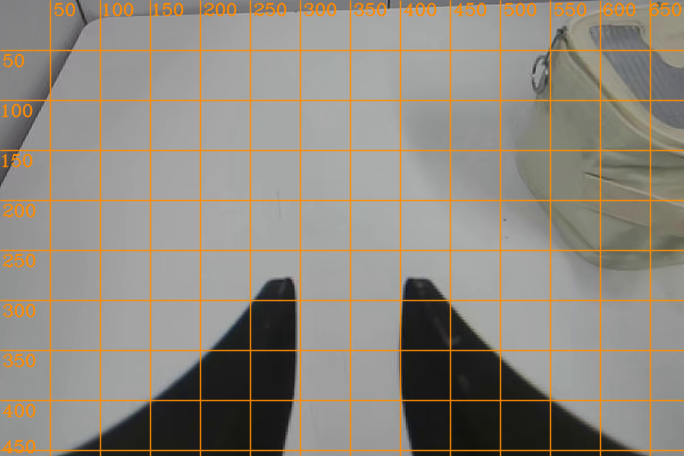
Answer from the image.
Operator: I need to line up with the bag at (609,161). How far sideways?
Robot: right by 7.2 in
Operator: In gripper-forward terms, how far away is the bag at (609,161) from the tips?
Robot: 10.4 in
